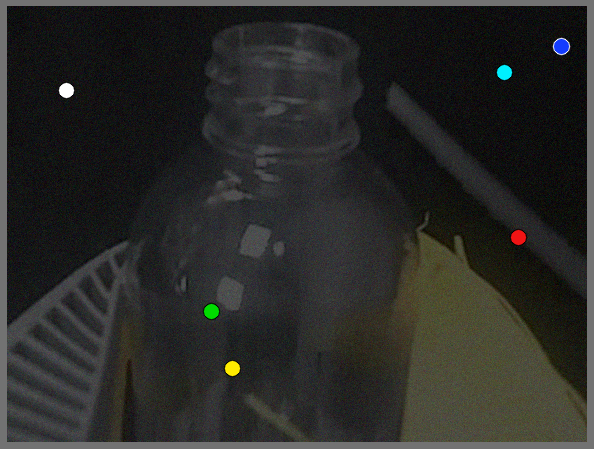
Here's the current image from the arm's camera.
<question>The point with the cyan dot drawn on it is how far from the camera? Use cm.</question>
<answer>Around 19.8 centimeters.</answer>
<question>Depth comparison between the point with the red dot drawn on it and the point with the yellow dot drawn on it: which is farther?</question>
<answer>The farther one is the point with the red dot drawn on it.</answer>
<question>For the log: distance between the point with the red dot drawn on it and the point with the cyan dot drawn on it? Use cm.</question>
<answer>Roughly 4.3 centimeters.</answer>
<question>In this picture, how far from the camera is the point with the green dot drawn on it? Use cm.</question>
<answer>It's 10.2 centimeters away.</answer>
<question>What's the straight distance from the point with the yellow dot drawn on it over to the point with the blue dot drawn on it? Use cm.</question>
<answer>Approximately 14.0 centimeters.</answer>
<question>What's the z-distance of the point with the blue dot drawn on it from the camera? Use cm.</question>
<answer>About 19.8 centimeters.</answer>
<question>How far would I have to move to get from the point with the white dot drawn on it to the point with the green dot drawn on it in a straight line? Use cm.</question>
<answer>I'd say 11.7 centimeters.</answer>
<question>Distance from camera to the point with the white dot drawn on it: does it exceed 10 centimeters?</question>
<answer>Yes</answer>
